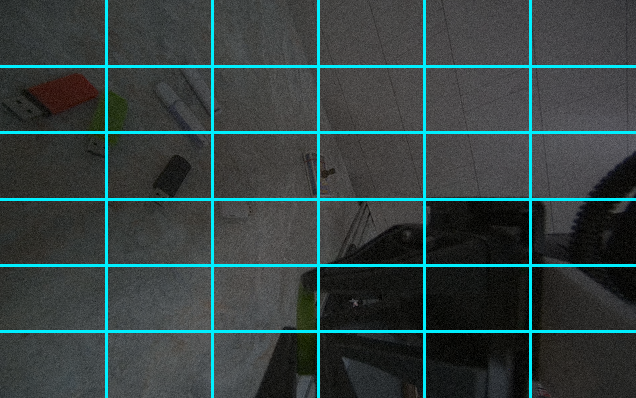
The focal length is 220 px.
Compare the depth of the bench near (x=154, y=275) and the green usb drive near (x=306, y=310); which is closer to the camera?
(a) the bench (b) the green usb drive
(b)

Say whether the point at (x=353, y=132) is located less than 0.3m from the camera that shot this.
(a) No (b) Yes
(a)

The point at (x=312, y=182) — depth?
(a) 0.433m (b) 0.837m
(a)

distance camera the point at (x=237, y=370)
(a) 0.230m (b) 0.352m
(a)

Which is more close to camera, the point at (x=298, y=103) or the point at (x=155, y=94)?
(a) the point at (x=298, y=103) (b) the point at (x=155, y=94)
(b)

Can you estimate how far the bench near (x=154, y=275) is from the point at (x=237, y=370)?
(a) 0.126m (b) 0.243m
(a)

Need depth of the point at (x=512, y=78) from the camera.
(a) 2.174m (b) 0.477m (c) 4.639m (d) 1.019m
(b)

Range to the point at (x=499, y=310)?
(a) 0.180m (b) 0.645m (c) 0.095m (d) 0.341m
(c)

